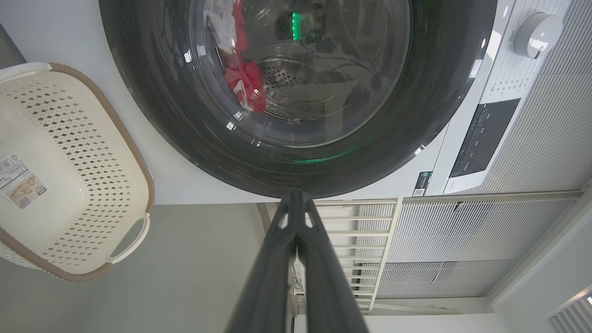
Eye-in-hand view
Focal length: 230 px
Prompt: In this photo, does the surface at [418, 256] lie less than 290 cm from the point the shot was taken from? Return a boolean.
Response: True

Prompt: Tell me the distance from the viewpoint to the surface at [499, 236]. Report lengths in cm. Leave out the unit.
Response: 189.8

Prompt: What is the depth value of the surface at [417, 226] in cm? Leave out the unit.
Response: 186.9

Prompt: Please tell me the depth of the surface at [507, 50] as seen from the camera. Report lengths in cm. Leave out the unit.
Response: 31.1

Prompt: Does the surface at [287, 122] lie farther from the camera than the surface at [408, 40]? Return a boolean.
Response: True

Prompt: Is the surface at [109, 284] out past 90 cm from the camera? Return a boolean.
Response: False

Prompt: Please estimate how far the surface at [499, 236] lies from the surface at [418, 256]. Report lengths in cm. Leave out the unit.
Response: 69.1

